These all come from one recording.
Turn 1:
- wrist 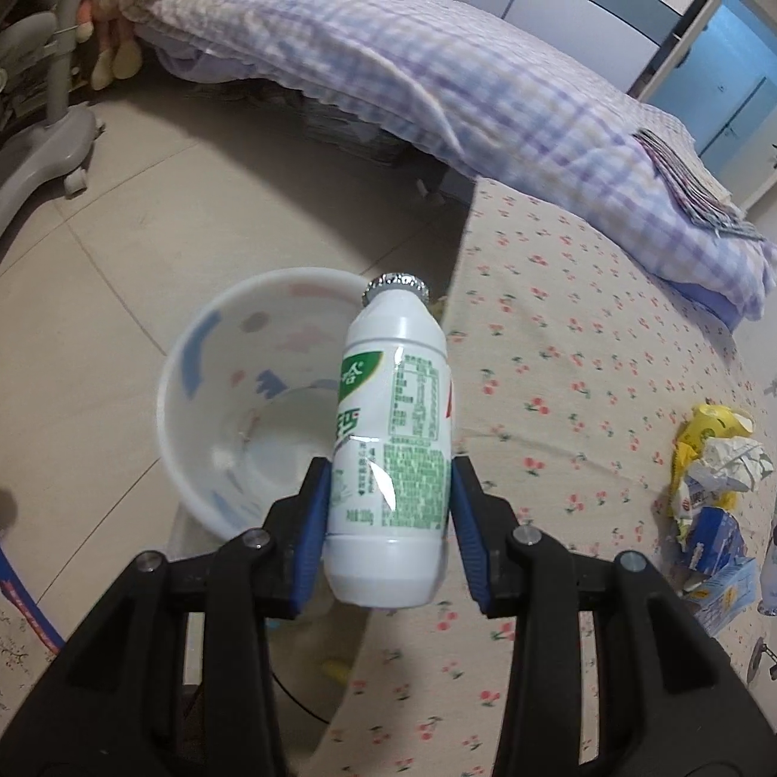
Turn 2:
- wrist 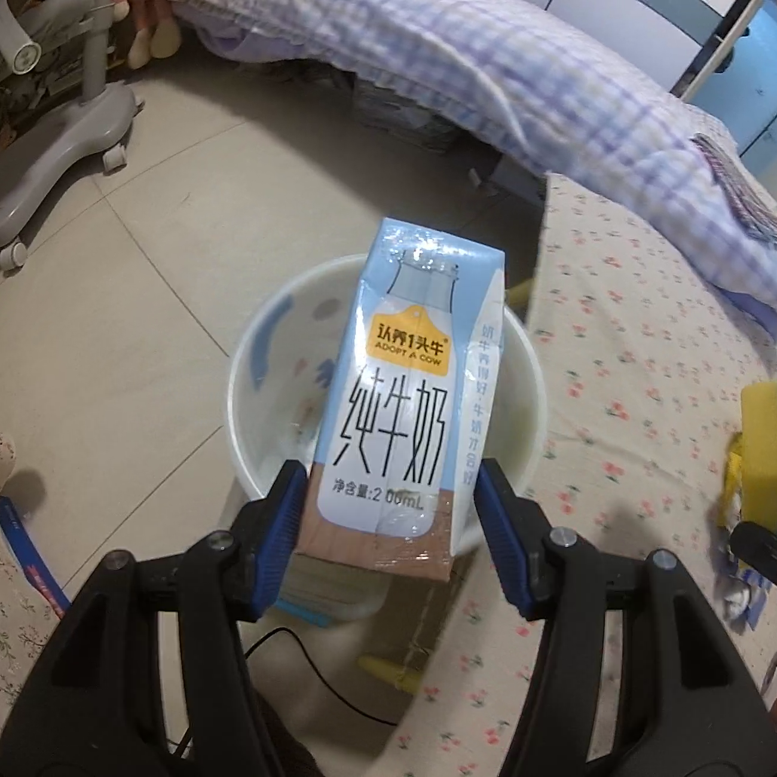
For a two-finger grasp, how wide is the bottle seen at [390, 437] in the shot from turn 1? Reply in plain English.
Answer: Side to side, the width of the bottle seen at [390, 437] in the shot from turn 1 is about 3.7 centimeters.
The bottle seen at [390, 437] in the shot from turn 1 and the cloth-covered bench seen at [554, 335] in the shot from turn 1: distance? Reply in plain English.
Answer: As the crow flies, the bottle seen at [390, 437] in the shot from turn 1 to the cloth-covered bench seen at [554, 335] in the shot from turn 1 is 22.5 centimeters.
